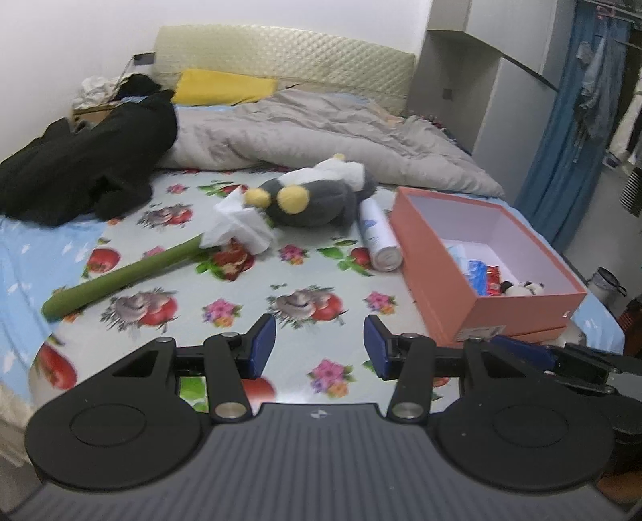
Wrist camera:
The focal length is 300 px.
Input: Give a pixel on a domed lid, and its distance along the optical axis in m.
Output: Not in the image
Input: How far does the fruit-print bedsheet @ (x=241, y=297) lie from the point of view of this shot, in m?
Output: 0.444
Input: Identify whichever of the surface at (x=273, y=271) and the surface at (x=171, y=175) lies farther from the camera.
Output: surface at (x=171, y=175)
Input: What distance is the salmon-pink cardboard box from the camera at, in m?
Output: 0.393
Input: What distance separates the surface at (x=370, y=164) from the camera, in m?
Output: 0.853
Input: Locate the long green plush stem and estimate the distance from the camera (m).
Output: (x=120, y=281), 0.392 meters
